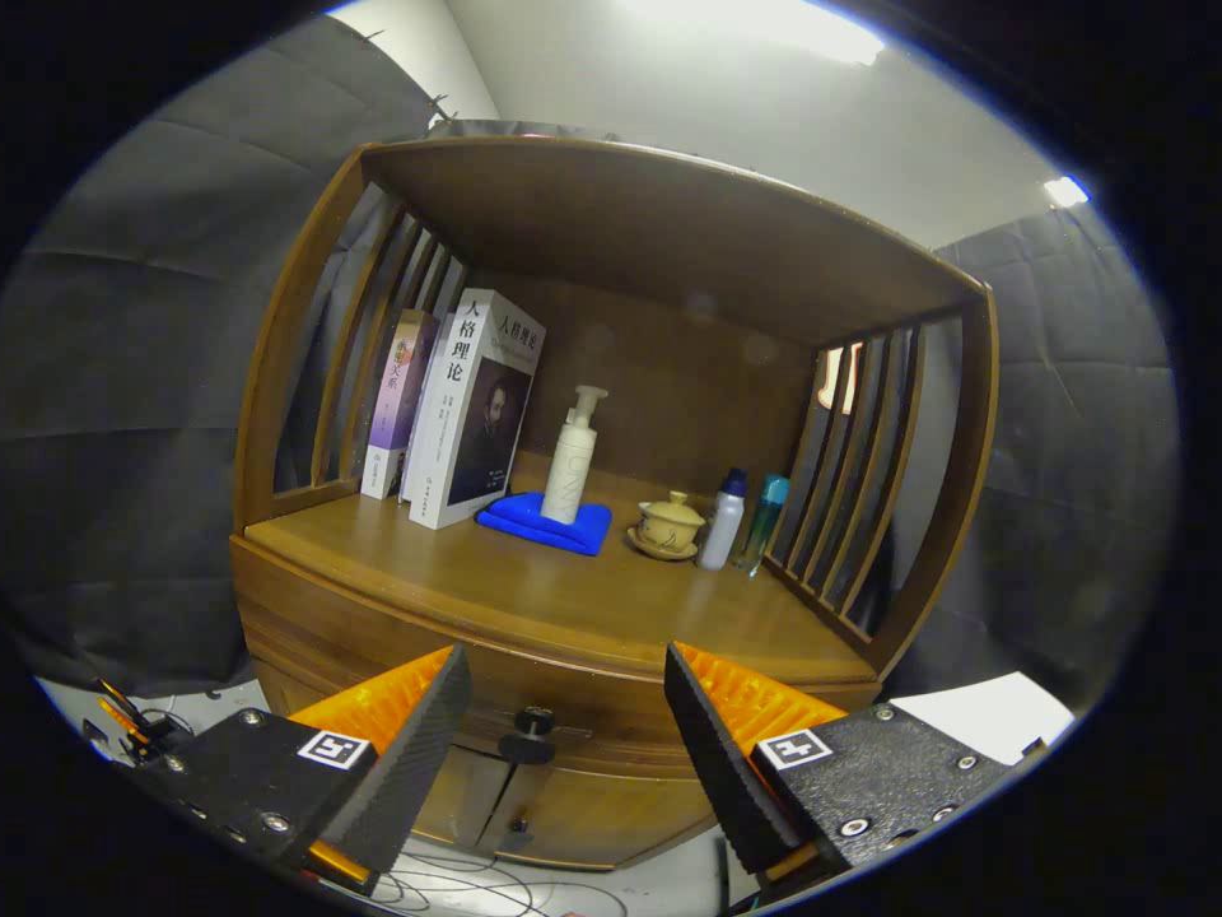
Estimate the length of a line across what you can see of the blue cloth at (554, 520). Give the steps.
Actual span ≈ 13.5 cm
Opposite edges: (489, 505), (607, 533)
Span in pixels = √((607 - 489)² + (533 - 505)²) = 121 px
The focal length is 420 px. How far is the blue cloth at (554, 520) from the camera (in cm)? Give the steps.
Depth = focal length · actual span / span in pixels = 420 · 13.5 / 121 = 46.9 cm
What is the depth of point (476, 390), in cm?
38.3
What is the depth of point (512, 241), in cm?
40.8
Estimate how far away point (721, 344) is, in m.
0.532
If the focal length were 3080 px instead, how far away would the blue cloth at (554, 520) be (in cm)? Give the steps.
Depth = focal length · actual span / span in pixels = 3080 · 13.5 / 121 = 343.6 cm
